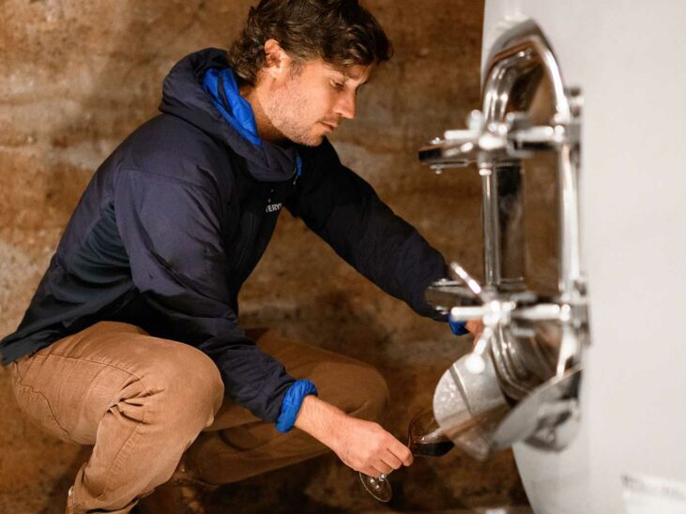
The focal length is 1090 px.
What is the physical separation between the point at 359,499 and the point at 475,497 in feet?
0.77

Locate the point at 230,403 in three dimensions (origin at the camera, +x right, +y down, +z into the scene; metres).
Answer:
(-0.18, 0.24, 1.75)

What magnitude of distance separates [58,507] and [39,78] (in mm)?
769

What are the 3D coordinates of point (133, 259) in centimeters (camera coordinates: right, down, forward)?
(-29, 0, 150)

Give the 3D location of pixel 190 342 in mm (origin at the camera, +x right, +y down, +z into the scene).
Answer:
(-218, 123, 1568)

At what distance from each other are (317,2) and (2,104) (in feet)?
2.12

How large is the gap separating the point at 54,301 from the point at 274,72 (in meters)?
0.49

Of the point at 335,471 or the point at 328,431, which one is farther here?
the point at 335,471

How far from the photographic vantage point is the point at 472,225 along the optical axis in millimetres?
2142

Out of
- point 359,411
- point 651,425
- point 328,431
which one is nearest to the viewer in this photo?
point 651,425

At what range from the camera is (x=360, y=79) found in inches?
65.0

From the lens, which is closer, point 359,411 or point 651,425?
point 651,425

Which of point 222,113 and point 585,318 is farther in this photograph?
point 222,113

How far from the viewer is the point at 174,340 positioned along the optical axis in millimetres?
1574

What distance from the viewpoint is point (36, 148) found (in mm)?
1944

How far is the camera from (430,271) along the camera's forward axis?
1.73 m

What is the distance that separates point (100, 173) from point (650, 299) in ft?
3.01

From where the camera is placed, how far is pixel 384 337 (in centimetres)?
212

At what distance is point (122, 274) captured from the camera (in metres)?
1.66

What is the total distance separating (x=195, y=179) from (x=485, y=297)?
1.75 ft

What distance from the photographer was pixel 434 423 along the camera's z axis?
1.53 m

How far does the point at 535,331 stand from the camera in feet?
3.77

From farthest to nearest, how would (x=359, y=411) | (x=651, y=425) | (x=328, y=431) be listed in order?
1. (x=359, y=411)
2. (x=328, y=431)
3. (x=651, y=425)
